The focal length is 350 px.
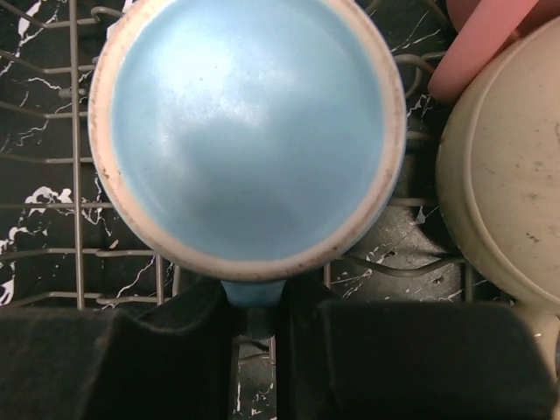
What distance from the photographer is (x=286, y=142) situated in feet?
0.215

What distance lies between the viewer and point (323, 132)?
6.6 cm

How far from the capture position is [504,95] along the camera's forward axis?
9.5 cm

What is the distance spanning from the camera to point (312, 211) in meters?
0.065

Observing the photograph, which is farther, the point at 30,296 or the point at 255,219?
the point at 30,296

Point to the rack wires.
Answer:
[80,220]

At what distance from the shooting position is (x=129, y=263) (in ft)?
0.718

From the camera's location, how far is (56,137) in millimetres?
231

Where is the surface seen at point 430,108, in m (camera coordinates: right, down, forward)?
(0.077, -0.054, 0.175)

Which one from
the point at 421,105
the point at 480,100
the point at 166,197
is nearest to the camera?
the point at 166,197

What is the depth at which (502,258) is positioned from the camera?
0.101m

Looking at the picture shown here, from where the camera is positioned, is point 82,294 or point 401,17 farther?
point 82,294

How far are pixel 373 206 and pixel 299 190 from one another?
0.014 meters

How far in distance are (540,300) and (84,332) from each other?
118mm

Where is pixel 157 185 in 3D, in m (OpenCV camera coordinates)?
(-0.023, -0.005, 0.065)

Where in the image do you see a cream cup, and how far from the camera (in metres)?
(507,211), 0.093 metres

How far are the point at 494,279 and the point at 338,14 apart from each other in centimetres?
9.8

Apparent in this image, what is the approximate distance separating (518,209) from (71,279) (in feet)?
0.830

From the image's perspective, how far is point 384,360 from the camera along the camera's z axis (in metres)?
0.031
